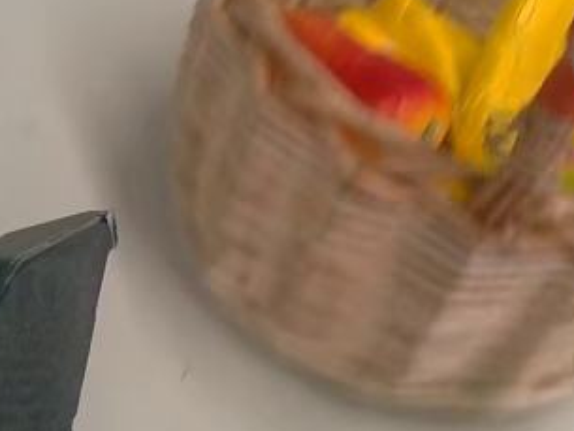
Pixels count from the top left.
(1) Distance between the basket located at (350, 266) and point (51, 381) please
I need it in inches. Number only.
Solution: 4.9
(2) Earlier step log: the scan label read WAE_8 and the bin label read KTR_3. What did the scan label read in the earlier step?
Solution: The scan label read WAE_8.
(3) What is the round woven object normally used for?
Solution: It is normally used for holding or carrying things.
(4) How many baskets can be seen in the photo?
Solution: One basket
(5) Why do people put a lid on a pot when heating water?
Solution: A lid keeps the heat in so the water boils sooner.
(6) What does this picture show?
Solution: A slightly blurry close view shows a woven basket with yellow and red fruit in it on a pale surface, with a dark gripper finger at the left edge.
